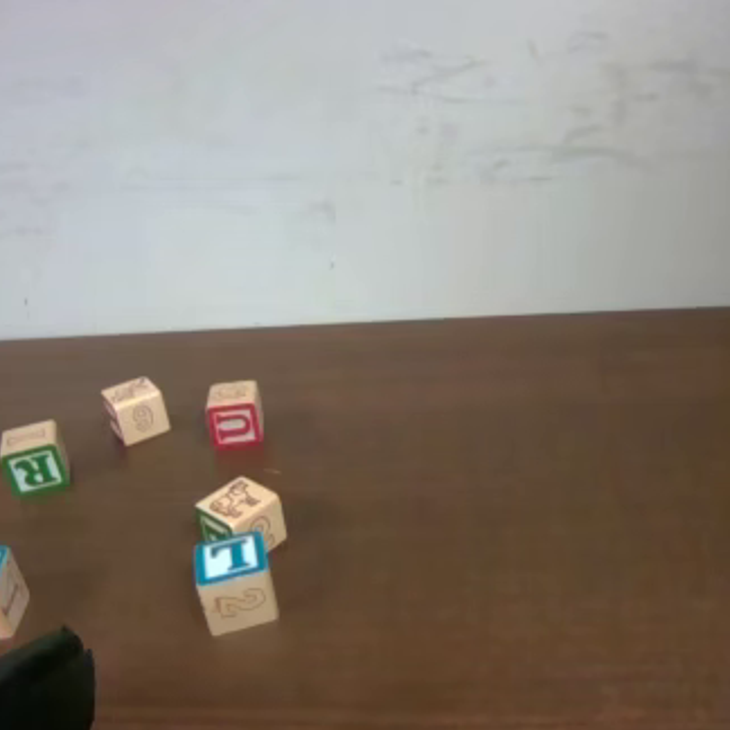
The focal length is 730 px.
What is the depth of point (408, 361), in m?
0.56
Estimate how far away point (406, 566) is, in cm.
36.3
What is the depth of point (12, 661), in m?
0.08
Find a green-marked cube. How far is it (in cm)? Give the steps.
Location: (30, 447)
Edges: (25, 425), (42, 493)
Apparent size = sqrt((42 - 25)**2 + (493 - 425)**2) = 70 px
Actual size ~ 4.1 cm
Distance = focal length * actual size / apparent size = 730 * 4.1 / 70 = 42.8 cm
